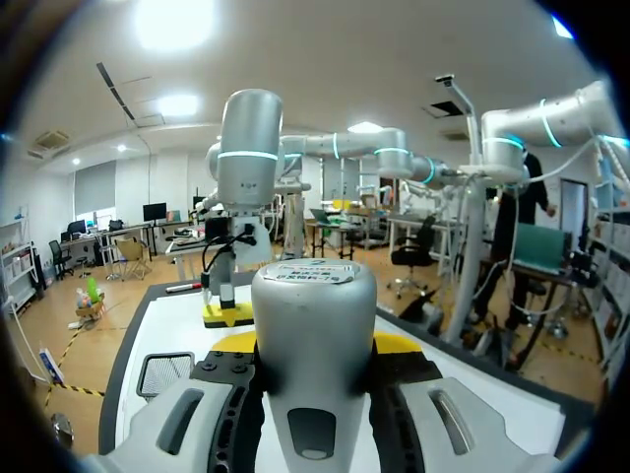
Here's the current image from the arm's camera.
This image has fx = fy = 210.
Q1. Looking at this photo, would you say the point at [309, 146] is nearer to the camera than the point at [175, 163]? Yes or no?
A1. Yes.

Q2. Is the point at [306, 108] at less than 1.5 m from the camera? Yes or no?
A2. No.

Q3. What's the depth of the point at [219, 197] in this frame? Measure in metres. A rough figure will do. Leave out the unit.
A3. 0.3

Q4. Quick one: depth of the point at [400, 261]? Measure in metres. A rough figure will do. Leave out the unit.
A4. 2.2

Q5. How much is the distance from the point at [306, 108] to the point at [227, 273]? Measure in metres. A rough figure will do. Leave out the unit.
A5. 3.6

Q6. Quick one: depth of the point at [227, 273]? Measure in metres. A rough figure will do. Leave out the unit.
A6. 0.3

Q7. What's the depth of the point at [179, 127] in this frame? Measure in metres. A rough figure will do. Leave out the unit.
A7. 2.7

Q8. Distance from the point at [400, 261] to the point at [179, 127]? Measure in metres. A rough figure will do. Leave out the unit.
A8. 4.2

